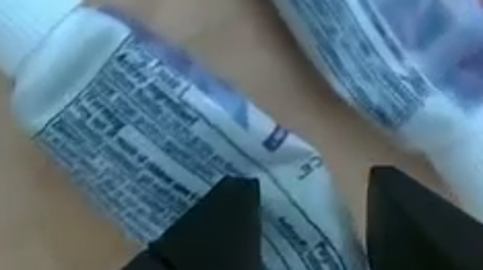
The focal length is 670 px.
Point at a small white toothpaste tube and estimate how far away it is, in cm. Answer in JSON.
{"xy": [378, 3], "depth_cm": 10.7}
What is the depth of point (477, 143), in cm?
11.5
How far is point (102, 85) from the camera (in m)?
0.100
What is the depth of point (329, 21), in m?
0.108
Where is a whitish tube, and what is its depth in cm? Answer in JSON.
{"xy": [149, 128], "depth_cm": 10.1}
